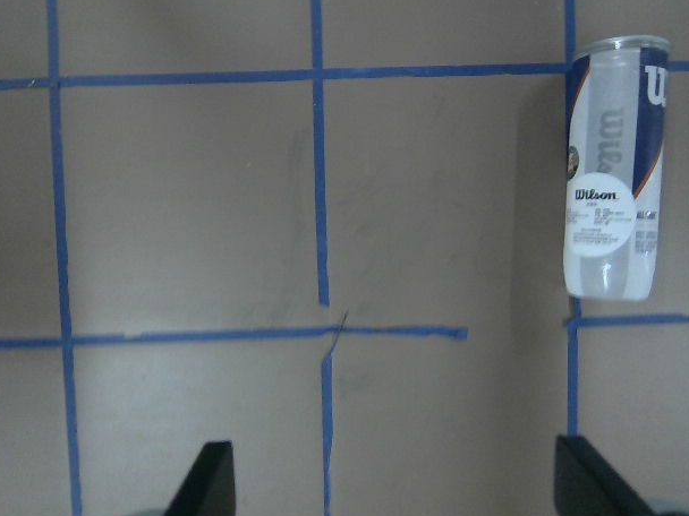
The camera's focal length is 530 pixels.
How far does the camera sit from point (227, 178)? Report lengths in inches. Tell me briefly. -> About 19.3 inches from the camera.
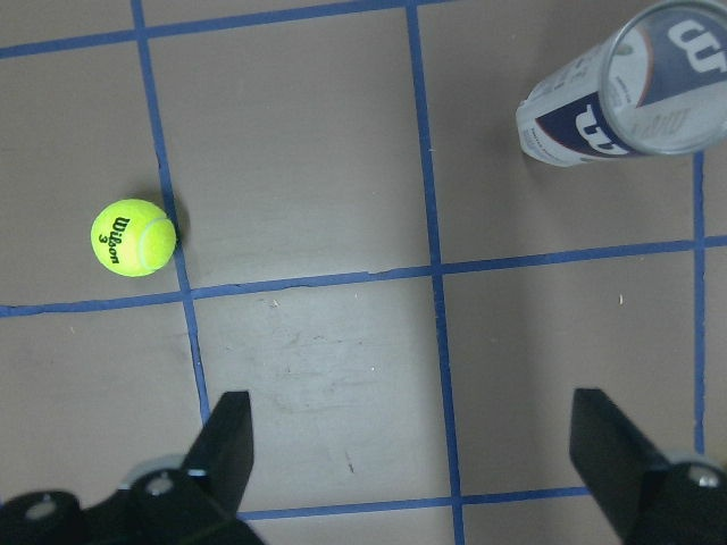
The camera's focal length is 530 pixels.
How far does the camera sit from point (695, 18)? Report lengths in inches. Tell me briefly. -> About 10.8 inches from the camera.
